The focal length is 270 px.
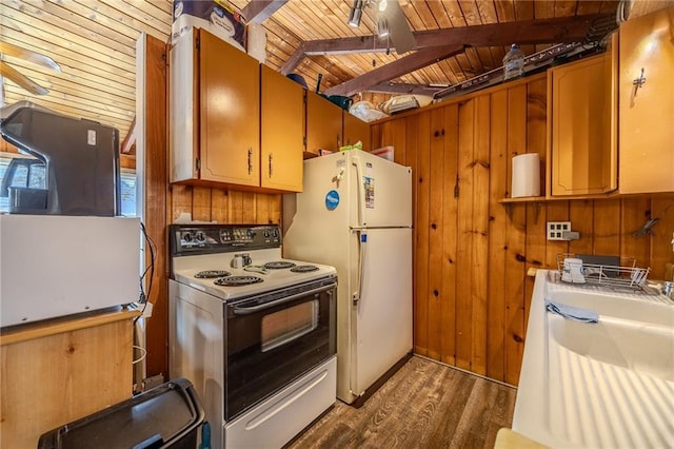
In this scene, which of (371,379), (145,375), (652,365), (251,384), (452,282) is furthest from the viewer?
(452,282)

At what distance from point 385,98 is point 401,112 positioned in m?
1.02

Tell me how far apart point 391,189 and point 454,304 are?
1110 mm

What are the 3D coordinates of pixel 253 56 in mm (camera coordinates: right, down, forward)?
(-540, -1084, 1771)

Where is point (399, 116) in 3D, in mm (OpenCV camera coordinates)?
(591, -1017, 2586)

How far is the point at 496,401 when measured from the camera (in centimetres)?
189

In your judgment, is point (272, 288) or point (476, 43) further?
point (476, 43)

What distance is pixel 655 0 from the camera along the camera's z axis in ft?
4.00

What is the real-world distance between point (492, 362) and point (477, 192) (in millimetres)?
1331

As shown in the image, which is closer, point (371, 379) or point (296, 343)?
point (296, 343)

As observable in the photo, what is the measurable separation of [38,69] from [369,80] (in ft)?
10.2

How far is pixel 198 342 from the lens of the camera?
4.50 feet

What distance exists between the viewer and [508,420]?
1698 millimetres

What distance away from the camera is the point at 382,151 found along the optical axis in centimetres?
241

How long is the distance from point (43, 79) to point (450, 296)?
4371mm

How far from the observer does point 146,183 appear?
1542 mm

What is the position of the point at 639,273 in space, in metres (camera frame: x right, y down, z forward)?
(1.68, 0.27, 1.52)

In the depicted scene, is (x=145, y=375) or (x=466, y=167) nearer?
(x=145, y=375)

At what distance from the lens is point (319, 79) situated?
7.85 feet

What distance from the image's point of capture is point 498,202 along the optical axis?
82.5 inches

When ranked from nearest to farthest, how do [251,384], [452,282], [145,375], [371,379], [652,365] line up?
[652,365]
[251,384]
[145,375]
[371,379]
[452,282]

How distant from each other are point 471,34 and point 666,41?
1127 mm

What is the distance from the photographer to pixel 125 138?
13.0ft
